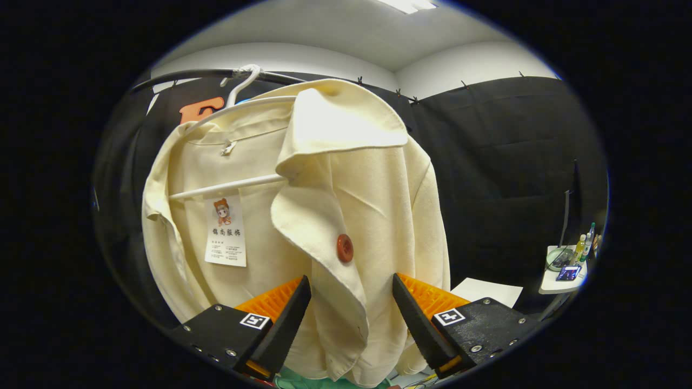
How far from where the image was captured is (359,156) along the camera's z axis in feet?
0.457

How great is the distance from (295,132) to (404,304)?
0.154 m

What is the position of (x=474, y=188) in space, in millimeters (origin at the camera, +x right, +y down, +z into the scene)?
(874, -82, 952)

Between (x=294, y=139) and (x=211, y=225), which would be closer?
(x=294, y=139)

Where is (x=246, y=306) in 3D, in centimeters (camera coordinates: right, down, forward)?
(-6.3, 7.7, 7.4)

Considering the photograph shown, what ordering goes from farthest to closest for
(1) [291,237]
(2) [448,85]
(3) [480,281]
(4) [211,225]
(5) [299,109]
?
1. (2) [448,85]
2. (3) [480,281]
3. (4) [211,225]
4. (5) [299,109]
5. (1) [291,237]

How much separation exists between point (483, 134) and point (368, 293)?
1.346m

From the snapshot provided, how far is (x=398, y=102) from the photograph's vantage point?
125.0 centimetres

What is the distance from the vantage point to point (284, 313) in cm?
7.7

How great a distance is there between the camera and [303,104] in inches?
4.70

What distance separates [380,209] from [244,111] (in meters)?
0.198

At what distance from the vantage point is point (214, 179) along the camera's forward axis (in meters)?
0.153

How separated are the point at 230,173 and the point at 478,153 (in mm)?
1333

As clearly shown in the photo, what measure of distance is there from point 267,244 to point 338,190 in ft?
0.316

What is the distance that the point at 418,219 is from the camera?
0.150m

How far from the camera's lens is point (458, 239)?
101.8 centimetres

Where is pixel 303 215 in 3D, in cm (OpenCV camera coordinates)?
(-2.7, 1.1, 10.2)

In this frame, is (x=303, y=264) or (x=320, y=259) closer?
(x=320, y=259)

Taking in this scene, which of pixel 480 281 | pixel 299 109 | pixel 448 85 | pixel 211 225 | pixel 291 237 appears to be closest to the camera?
pixel 291 237

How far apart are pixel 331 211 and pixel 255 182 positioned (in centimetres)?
9.1

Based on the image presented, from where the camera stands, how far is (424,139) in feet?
4.254

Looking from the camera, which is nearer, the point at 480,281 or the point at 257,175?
the point at 257,175

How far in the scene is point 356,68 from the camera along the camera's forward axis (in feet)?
5.745
